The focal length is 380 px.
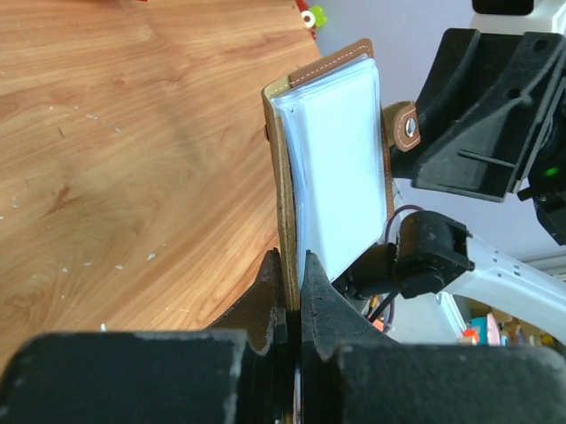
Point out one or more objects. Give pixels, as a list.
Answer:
- leather cover (281, 203)

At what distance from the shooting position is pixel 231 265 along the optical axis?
0.347 metres

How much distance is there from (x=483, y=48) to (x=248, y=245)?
250 millimetres

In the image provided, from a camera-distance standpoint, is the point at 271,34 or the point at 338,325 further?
the point at 271,34

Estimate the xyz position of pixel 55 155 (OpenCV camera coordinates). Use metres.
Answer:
(-0.147, -0.037, 0.252)

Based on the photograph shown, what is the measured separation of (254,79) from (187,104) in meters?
0.127

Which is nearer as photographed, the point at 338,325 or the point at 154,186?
the point at 338,325

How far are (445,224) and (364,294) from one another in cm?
13.4

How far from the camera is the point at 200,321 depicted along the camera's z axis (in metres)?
0.305

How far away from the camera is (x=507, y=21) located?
0.783 ft

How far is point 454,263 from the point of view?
0.398 metres

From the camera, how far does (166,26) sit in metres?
0.365

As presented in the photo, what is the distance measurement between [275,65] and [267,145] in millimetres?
132

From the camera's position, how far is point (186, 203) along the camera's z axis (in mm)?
326

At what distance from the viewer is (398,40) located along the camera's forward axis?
0.624 meters

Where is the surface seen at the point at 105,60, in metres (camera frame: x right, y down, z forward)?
(-0.138, -0.118, 0.302)

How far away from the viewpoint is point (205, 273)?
1.059 ft

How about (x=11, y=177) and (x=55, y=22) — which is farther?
(x=55, y=22)
